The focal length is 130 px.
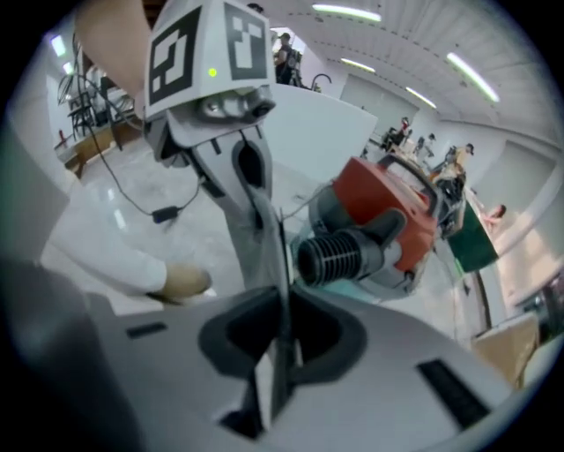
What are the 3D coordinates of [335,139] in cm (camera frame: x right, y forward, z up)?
(32.5, 75.9, 54.2)

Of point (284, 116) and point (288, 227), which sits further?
point (284, 116)

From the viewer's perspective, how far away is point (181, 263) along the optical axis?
0.411m

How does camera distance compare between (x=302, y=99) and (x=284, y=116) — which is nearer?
(x=302, y=99)

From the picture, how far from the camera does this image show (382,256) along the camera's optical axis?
13.2 cm

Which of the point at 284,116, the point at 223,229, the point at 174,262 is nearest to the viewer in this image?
the point at 174,262

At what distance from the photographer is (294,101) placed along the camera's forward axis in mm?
687

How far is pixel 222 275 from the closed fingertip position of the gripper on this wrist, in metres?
0.414

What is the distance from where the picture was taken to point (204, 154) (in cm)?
8.6

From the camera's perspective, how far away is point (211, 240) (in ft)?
1.641

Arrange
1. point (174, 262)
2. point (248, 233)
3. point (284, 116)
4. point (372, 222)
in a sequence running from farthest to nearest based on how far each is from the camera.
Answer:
point (284, 116)
point (174, 262)
point (248, 233)
point (372, 222)

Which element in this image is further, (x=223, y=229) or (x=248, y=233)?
(x=223, y=229)

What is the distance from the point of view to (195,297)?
1.184 feet

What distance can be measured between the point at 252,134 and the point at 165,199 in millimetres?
745

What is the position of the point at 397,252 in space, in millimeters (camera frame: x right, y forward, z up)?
(146, 140, -39)

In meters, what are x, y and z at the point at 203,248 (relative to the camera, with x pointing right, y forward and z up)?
(-0.329, 0.471, -0.104)

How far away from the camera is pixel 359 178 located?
168mm

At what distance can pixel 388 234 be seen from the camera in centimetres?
12.3

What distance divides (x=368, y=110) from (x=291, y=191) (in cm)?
717.3

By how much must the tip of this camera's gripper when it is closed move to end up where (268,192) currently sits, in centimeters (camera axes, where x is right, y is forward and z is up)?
(-1.5, 5.7, 9.0)

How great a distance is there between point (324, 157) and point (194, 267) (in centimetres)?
99.0

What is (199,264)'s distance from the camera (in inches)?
16.93

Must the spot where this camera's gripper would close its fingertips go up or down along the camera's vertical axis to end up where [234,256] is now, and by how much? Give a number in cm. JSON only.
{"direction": "down", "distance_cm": 7.9}

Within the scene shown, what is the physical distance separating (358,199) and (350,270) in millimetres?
99

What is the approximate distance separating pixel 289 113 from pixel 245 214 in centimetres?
96.5

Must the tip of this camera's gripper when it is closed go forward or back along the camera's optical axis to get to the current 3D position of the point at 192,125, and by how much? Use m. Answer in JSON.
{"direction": "back", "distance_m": 0.032}

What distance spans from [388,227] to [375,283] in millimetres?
109
